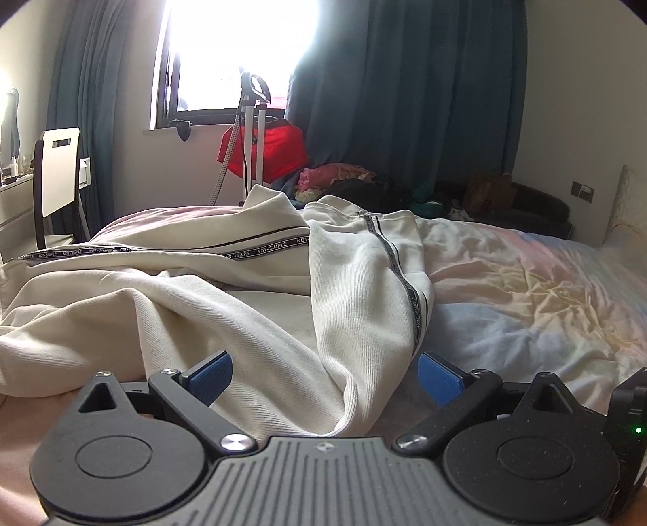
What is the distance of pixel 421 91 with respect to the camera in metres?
1.438

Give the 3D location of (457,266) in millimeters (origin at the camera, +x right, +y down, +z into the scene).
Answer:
(225, -27, 485)

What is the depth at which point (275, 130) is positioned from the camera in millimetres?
1226

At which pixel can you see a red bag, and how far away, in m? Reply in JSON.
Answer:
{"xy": [267, 152], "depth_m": 1.245}

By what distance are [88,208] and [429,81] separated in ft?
7.051

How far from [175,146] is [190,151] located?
0.332ft

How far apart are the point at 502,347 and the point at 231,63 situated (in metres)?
1.891

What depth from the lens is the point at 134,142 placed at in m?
1.360

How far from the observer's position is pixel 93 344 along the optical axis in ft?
0.634

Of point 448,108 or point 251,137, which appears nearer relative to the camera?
point 251,137

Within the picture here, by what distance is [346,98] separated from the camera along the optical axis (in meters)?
1.413

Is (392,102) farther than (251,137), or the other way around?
(392,102)

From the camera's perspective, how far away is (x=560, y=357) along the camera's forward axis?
11.53 inches

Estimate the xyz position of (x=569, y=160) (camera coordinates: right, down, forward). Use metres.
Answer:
(1.455, -0.729, 1.255)

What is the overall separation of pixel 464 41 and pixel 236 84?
4.789 feet

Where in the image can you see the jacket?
(227, 291)

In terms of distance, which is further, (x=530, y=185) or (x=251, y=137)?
(x=530, y=185)

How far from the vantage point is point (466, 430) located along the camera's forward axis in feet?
0.199

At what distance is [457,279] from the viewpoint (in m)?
0.461
